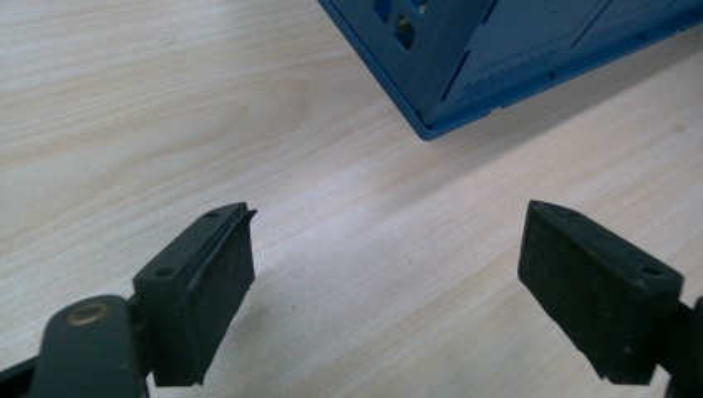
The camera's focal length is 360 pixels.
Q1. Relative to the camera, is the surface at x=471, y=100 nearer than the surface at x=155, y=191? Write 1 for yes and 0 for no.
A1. 0

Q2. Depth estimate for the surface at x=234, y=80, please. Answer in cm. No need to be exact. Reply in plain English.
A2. Looking through the camera, the surface at x=234, y=80 is about 16 centimetres away.

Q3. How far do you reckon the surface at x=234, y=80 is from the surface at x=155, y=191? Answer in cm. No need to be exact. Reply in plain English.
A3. From the surface at x=234, y=80 to the surface at x=155, y=191 it is 6 centimetres.

